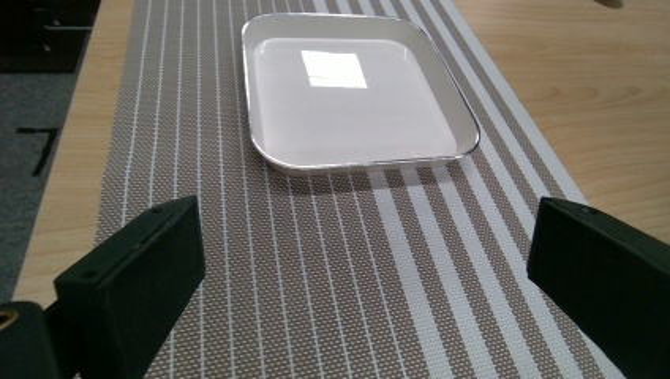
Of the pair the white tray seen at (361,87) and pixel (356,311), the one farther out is the white tray seen at (361,87).
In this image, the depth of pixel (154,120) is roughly 21.5 centimetres.
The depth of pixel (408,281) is 18.4 centimetres.
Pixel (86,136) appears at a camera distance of 20.2 centimetres.
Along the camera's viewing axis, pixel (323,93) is 25.0 centimetres out.
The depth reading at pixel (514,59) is 31.7 centimetres.
